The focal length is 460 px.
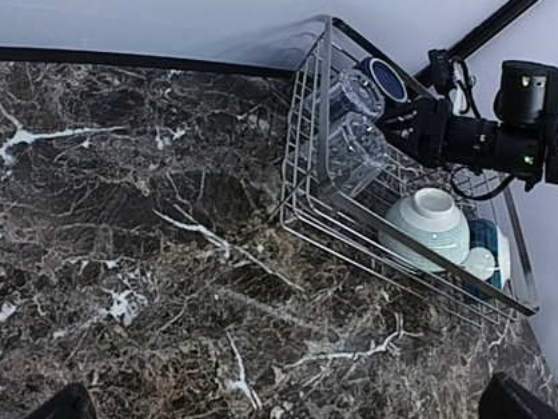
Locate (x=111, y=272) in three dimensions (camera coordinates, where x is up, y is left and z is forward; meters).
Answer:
(-0.051, 0.131, 0.341)

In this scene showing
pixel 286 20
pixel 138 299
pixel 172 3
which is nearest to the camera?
pixel 138 299

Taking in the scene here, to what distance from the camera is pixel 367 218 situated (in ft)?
1.41

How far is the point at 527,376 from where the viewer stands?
2.215 ft

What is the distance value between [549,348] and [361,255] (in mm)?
586

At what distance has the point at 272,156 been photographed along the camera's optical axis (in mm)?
530

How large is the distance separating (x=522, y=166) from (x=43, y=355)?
45.9 cm

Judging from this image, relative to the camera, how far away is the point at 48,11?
367 millimetres

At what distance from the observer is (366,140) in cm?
44.7

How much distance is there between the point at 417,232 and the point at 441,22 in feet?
1.50

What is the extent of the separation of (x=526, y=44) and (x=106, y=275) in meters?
0.84

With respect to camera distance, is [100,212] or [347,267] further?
[347,267]

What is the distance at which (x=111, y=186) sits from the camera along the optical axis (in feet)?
1.23

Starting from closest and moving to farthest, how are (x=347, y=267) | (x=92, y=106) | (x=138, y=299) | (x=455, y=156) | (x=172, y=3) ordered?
(x=138, y=299), (x=92, y=106), (x=172, y=3), (x=455, y=156), (x=347, y=267)

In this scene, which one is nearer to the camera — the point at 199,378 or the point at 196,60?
the point at 199,378

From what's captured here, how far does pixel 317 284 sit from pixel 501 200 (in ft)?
1.31

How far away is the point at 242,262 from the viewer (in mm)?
429

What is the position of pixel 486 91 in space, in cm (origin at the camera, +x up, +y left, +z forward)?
(23.5, -42.7, 85.2)

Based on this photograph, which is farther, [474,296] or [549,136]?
[474,296]

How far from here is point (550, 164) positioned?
0.41 m

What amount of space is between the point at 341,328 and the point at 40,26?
16.98 inches

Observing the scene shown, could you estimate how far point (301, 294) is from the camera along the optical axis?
456 millimetres

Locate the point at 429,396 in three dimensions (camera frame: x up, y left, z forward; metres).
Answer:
(-0.227, -0.178, 0.501)
